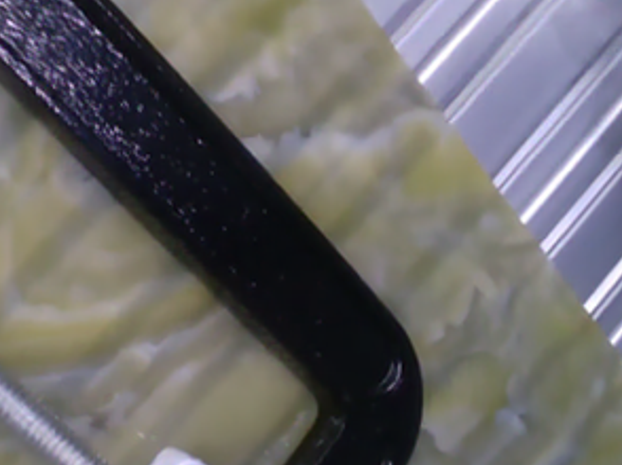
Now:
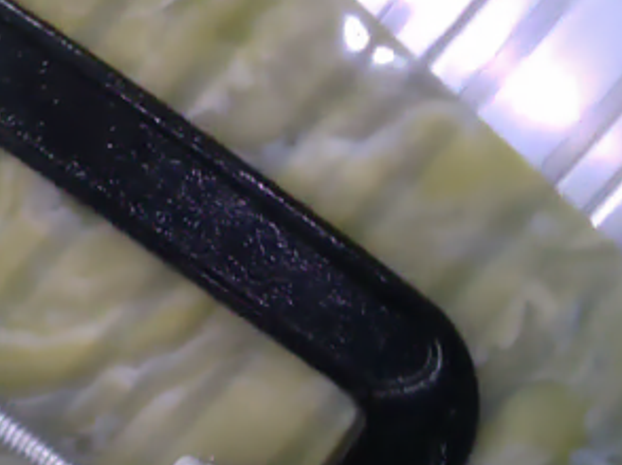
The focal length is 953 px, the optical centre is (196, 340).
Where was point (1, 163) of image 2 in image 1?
[31, 127]
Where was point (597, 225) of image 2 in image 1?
[524, 225]
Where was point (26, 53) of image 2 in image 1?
[81, 14]
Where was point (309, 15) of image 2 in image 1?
[330, 18]
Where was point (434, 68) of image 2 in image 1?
[422, 80]
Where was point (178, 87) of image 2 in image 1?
[213, 69]
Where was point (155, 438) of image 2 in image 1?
[169, 414]
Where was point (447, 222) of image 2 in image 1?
[422, 215]
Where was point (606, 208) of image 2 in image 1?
[530, 209]
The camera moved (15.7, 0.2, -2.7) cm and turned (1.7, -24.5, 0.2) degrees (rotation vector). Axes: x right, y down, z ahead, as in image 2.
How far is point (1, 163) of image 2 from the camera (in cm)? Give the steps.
Match in image 1: (31, 127)
Lens distortion: small
Corrected for the turn = (31, 127) rotated by (-1.7, 24.5, -0.2) degrees = (445, 153)
Disparity in x = 445 - 1 = 444 px
Pixels from centre = 445 - 196 = 249 px
Depth = (focal length * move right - pixels from centre * move ahead) / disparity = (953 * 15.7 - 249 * (-2.7)) / 444 = (14962.1 - (-672.3)) / 444 = 15634.4 / 444 = 35.2 cm
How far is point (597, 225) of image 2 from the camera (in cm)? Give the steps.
Match in image 1: (524, 225)
Lens distortion: small
Corrected for the turn = (524, 225) rotated by (-1.7, 24.5, -0.2) degrees = (1097, 221)
Disparity in x = 1097 - 597 = 500 px
Pixels from centre = 1097 - 196 = 901 px
Depth = (focal length * move right - pixels from centre * move ahead) / disparity = (953 * 15.7 - 901 * (-2.7)) / 500 = (14962.1 - (-2432.7)) / 500 = 17394.8 / 500 = 34.8 cm
